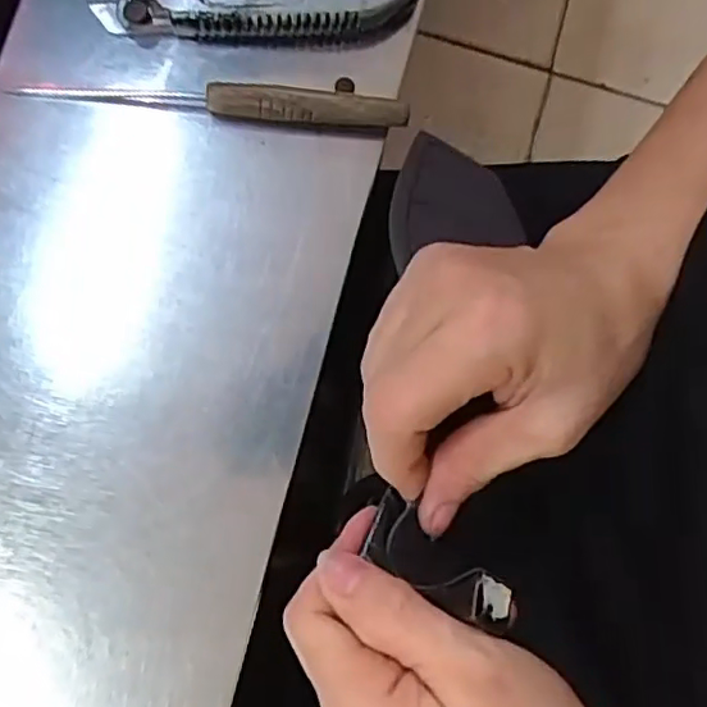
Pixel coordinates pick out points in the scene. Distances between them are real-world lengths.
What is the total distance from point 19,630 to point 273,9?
320mm

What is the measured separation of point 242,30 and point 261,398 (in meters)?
0.191

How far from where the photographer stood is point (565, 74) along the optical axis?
49.98 inches

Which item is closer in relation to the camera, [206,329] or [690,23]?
[206,329]

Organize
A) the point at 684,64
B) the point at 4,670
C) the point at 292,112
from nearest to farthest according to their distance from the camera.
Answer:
1. the point at 4,670
2. the point at 292,112
3. the point at 684,64

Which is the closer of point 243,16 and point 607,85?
point 243,16

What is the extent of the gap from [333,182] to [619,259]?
0.169m

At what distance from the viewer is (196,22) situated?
37.3 centimetres

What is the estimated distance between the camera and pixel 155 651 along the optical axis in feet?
1.091

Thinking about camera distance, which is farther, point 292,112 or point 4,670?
point 292,112

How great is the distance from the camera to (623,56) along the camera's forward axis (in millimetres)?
1265

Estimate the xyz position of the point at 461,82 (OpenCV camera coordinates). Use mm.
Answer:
(181, -453, 1212)

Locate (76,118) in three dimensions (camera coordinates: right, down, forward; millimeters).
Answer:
(-140, -119, 369)

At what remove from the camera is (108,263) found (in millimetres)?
355

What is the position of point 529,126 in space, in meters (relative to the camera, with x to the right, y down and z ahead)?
(0.311, -0.402, 1.280)

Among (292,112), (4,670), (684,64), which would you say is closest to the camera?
(4,670)

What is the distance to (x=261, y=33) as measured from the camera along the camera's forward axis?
37.9 centimetres

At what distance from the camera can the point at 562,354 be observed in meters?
0.228

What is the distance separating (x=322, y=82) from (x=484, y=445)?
25.6 centimetres

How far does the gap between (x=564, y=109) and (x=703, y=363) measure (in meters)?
1.165

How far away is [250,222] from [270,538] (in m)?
0.158

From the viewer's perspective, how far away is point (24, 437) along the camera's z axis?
340mm

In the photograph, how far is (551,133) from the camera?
1272 millimetres
